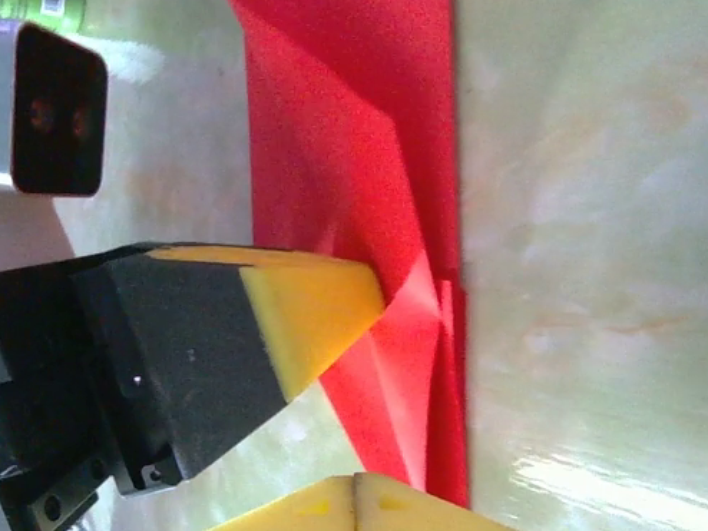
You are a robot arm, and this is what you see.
### For this photo, is the spot at pixel [436, 347] or the spot at pixel [642, 138] closer to the camera? Answer in JSON.
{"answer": "spot at pixel [642, 138]"}

### Length of the straight line joining the spot at pixel [403, 349] and the spot at pixel [642, 138] in inches? Answer in JSON.
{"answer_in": 3.1}

### The spot at pixel [250, 364] further away than the spot at pixel [403, 349]? Answer in JSON.
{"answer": false}

### Please report the distance between the lens and the spot at pixel [307, 166]. [inches] Answer in JSON.
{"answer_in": 7.3}

